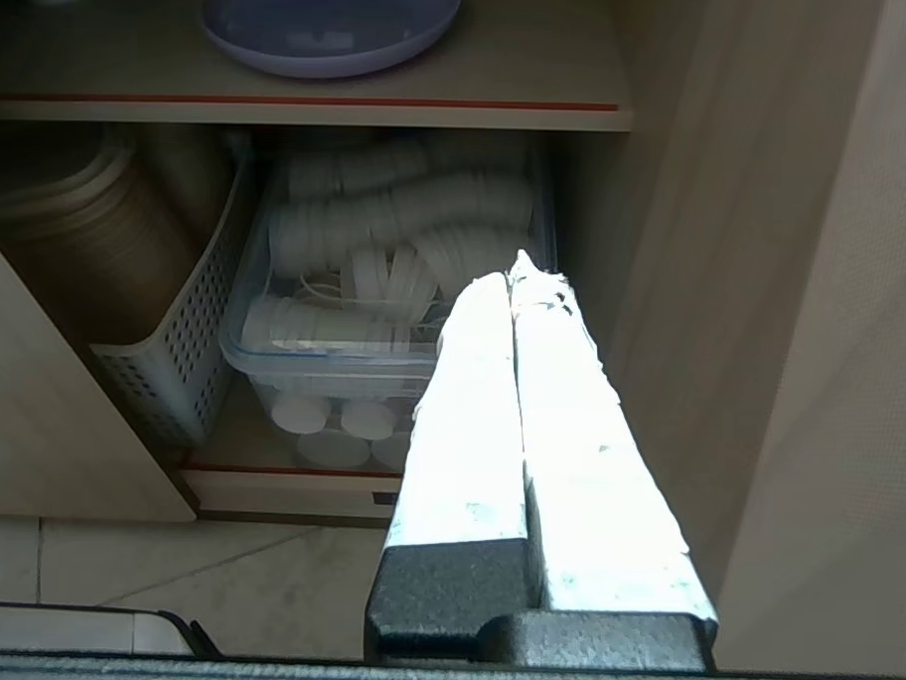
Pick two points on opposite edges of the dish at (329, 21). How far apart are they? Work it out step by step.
True span: about 18.6 cm
Endpoints: (201, 21), (453, 21)
Span in the image = 453 - 201 = 252 px
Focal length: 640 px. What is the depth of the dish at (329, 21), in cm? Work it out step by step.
Depth = focal length * true span / span in the image = 640 * 18.6 / 252 = 47.2 cm
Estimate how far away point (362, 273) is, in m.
0.618
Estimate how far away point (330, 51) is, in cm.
47.6
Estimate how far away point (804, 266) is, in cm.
20.6
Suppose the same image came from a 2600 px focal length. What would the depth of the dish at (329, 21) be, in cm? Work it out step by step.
Depth = focal length * true span / span in the image = 2600 * 18.6 / 252 = 191.9 cm
